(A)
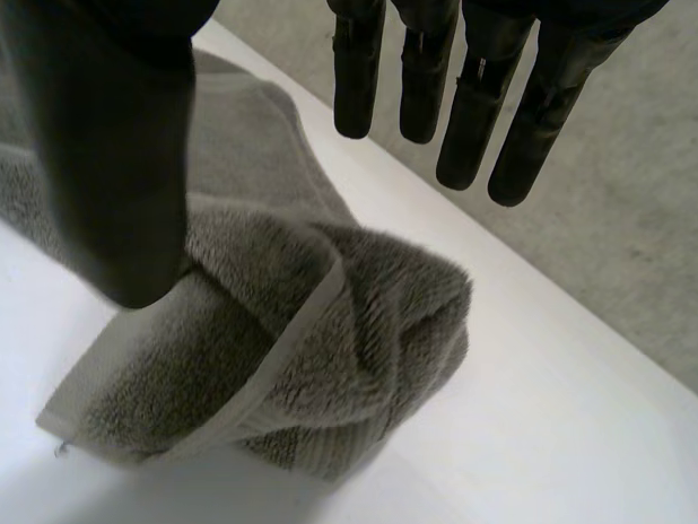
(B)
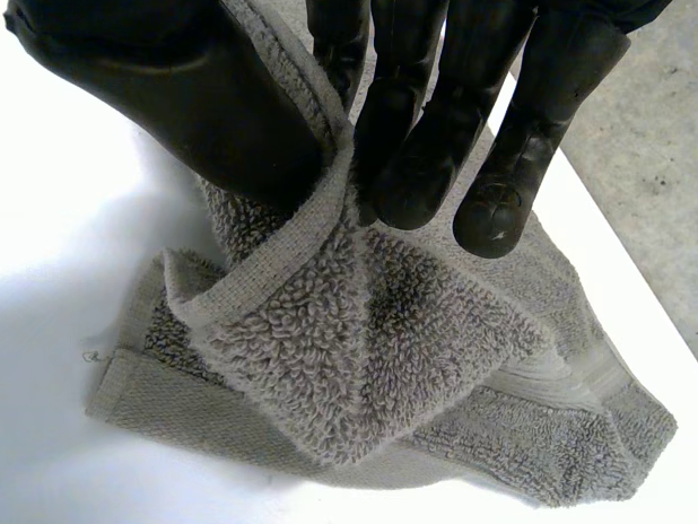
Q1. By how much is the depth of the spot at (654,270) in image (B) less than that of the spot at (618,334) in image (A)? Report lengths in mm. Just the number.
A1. 93

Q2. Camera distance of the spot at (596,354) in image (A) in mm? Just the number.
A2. 555

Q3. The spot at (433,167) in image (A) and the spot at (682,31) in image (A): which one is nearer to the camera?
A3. spot at (682,31) in image (A)

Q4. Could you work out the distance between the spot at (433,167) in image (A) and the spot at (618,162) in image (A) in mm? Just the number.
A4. 272

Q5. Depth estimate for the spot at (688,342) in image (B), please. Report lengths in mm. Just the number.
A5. 567

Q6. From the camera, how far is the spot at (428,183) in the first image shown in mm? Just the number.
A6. 762

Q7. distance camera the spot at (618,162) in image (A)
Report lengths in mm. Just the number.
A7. 628

